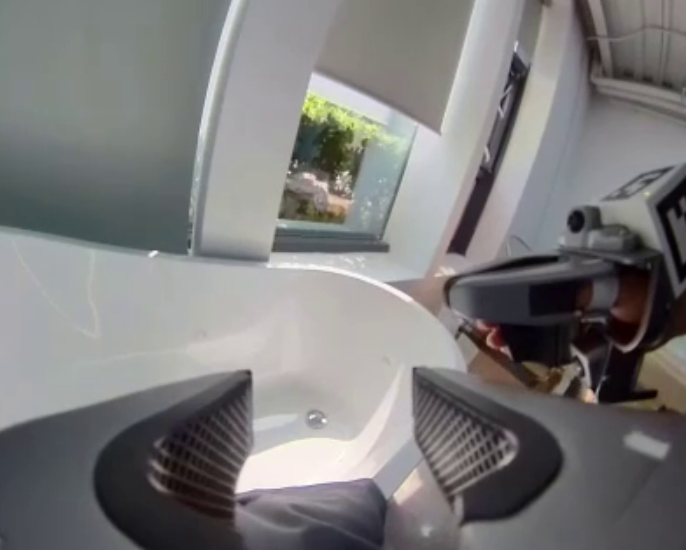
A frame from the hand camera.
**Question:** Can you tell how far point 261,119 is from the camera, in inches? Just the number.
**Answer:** 21.9

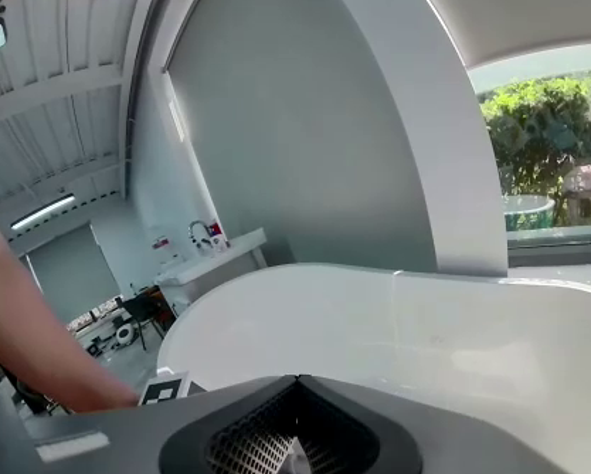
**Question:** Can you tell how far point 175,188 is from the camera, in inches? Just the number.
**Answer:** 72.7

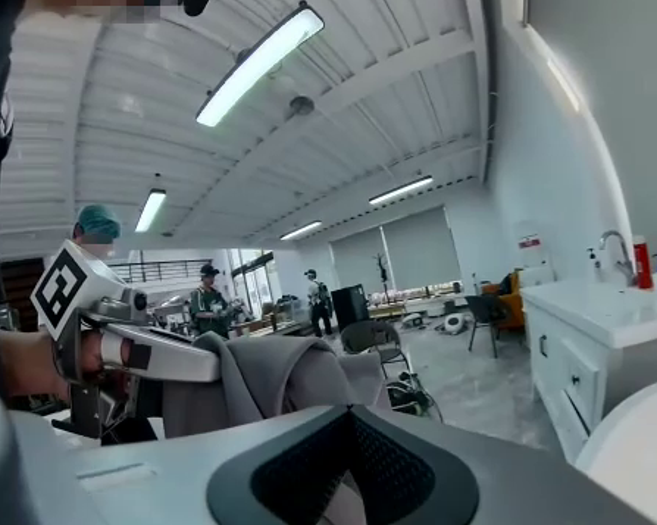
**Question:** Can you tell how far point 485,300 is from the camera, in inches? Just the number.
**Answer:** 74.1

